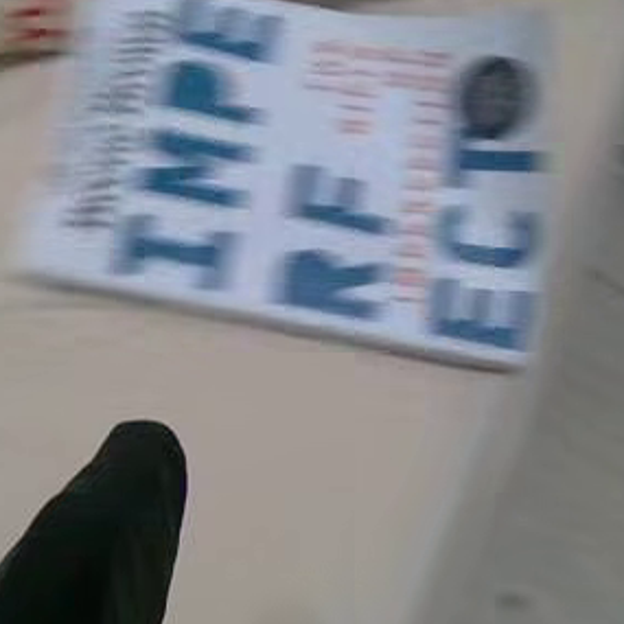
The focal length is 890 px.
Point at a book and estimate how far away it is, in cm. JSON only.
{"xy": [314, 169], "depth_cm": 36.9}
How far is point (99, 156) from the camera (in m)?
0.357
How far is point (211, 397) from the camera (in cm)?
33.7
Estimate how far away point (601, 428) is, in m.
0.886
